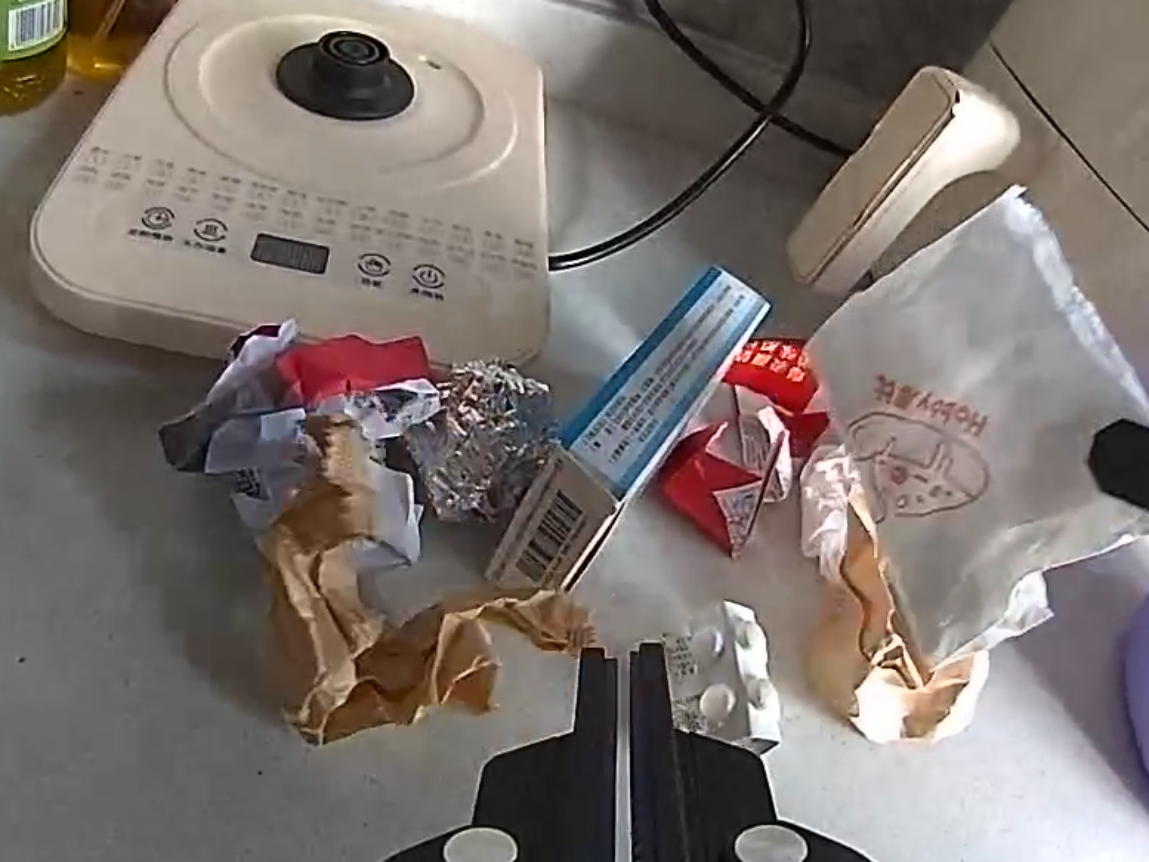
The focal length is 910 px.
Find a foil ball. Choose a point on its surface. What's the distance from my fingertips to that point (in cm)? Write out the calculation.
Where the fingertips would meet: at (608, 683), depth ≈ 13.1 cm
Foil ball: at (488, 428), depth ≈ 23.6 cm
Ahead = object depth - fingertip depth = 23.6 - 13.1 = 10.5 cm
Right of the fingertips ≈ -3.1 cm
Down from the fingertips ≈ -3.9 cm
Total distance = √(ahead² + right² + down²) = √(10.5² + (-3.1)² + (-3.9)²) = 11.6 cm
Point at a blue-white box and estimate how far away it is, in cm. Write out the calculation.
Pixel: (644, 420)
Edges: (585, 407), (661, 460)
Span in the image = √((661 - 585)² + (460 - 407)²) = 93 px
Physical span ≈ 2.3 cm
Depth = focal length · physical span / span in the image = 910 · 2.3 / 93 = 22.5 cm
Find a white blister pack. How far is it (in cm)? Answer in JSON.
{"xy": [728, 672], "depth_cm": 24.0}
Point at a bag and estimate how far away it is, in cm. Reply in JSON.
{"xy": [967, 444], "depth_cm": 21.3}
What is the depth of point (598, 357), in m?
0.331
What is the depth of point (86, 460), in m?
0.224
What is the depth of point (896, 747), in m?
0.274
